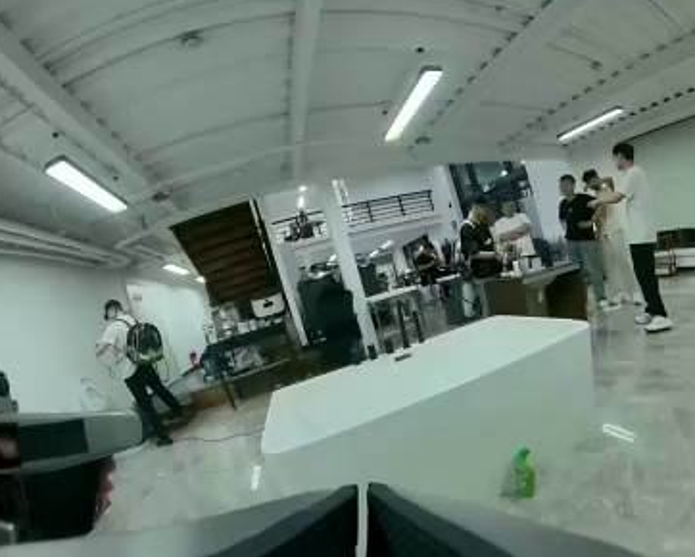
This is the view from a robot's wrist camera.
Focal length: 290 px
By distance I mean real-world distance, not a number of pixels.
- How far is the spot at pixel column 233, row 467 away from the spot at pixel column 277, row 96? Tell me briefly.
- Close to 3.28 m.
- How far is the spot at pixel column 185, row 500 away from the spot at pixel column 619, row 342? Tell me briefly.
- Close to 3.72 m.
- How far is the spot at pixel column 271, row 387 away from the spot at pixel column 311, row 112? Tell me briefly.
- Close to 3.51 m.
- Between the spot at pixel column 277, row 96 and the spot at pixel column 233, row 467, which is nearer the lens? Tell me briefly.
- It's the spot at pixel column 233, row 467.
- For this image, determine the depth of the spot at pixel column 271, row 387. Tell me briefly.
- It's about 3.86 m away.
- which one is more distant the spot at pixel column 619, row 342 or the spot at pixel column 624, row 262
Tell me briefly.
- The spot at pixel column 624, row 262 is further.
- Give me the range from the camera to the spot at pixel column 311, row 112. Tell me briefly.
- The depth is 3.09 m.
